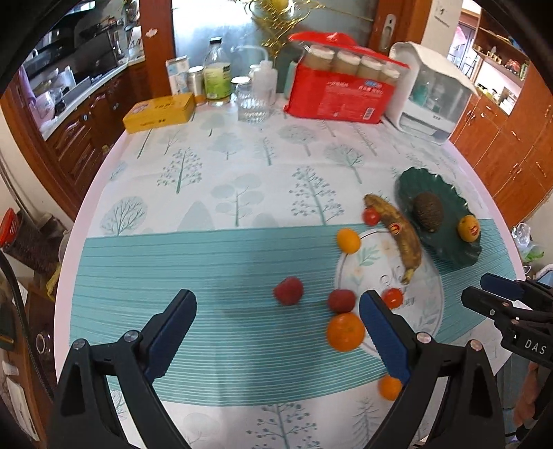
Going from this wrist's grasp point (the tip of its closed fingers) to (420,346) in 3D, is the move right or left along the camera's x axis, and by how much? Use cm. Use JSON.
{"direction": "right", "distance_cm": 5.8}

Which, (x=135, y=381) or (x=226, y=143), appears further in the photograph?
(x=226, y=143)

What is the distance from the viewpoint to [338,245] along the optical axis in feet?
0.919

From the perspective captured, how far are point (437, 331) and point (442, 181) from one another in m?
0.346

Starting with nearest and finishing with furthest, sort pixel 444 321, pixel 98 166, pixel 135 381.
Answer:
1. pixel 135 381
2. pixel 444 321
3. pixel 98 166

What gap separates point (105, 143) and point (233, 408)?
176.6cm

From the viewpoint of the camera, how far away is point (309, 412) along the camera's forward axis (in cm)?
17.6

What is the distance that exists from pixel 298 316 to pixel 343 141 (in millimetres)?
391

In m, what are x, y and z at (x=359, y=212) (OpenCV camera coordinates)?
(0.139, -0.036, 0.329)

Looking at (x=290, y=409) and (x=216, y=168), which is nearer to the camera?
(x=290, y=409)

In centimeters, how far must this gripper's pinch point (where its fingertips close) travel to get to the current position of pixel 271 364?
13.4

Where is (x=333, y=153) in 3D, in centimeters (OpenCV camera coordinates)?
(11.9, -16.6, 40.6)

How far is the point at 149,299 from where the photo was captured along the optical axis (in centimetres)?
22.9

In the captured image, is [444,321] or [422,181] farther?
[422,181]

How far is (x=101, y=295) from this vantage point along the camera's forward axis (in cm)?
21.8

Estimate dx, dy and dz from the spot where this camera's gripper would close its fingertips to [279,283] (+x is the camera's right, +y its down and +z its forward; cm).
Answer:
(0.5, 2.1, 10.5)

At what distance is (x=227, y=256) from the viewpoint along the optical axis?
0.272m

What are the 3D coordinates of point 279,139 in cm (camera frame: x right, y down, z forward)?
(0.9, -19.7, 41.4)

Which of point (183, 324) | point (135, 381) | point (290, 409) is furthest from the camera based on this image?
point (290, 409)

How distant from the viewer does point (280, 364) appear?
0.207 meters

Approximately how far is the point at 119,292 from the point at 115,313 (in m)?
0.030

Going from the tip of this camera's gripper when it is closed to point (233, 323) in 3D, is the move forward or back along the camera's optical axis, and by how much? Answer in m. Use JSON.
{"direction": "forward", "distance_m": 0.097}

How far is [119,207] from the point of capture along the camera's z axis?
0.976ft

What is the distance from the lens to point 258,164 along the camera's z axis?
366mm

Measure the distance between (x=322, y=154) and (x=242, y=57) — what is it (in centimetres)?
36.1

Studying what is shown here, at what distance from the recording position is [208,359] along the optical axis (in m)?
0.202

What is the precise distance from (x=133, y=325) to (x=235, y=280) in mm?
152
